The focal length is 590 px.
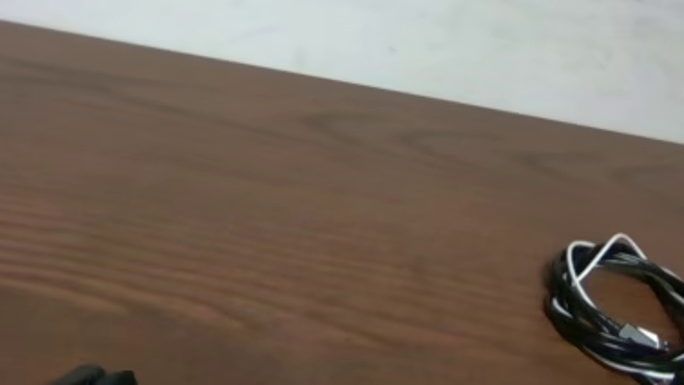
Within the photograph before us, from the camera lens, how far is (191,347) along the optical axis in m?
0.30

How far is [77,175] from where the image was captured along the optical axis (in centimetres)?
41.5

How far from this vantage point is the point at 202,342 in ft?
1.01

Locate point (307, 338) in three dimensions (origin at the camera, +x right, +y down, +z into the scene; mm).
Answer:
(-17, 78, 319)

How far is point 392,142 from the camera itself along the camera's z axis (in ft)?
1.70

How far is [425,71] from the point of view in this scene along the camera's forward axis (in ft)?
1.95

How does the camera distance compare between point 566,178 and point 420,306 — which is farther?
point 566,178

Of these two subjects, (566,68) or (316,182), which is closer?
(316,182)

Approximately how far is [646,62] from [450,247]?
1.091ft

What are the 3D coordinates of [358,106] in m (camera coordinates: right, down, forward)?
(0.017, -0.083, 0.569)

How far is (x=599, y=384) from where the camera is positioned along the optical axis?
31.5cm

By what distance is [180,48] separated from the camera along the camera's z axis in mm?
608

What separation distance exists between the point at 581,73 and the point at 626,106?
0.215 ft

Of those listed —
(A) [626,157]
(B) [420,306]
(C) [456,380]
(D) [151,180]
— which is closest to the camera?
(C) [456,380]

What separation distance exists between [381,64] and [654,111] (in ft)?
0.96

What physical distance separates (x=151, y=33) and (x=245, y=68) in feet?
0.32

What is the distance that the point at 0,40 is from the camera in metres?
0.57

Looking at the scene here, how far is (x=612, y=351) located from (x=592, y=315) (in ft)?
0.08

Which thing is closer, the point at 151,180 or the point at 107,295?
the point at 107,295

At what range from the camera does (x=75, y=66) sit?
0.55 metres

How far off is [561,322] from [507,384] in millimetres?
61

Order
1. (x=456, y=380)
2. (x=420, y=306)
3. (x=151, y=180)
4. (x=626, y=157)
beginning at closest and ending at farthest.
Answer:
(x=456, y=380)
(x=420, y=306)
(x=151, y=180)
(x=626, y=157)

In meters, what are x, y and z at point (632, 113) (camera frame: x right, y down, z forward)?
(0.309, -0.084, 0.596)
